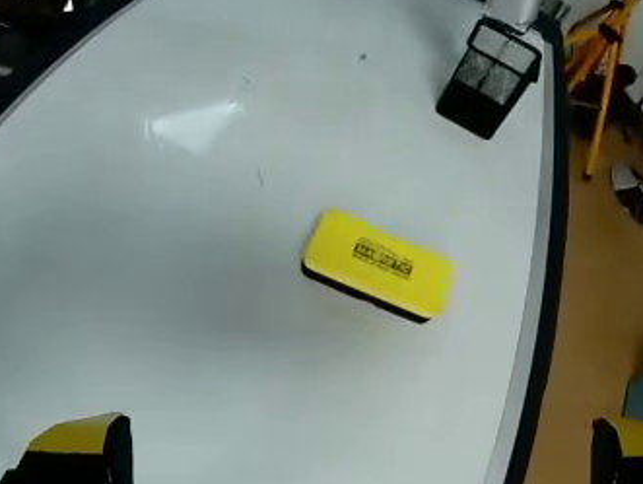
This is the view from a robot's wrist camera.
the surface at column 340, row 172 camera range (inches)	14.3
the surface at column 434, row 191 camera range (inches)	14.6
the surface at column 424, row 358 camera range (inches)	11.5
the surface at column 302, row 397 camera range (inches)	10.5
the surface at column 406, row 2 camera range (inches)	21.3
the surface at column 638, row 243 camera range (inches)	57.4
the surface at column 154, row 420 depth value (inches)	9.6
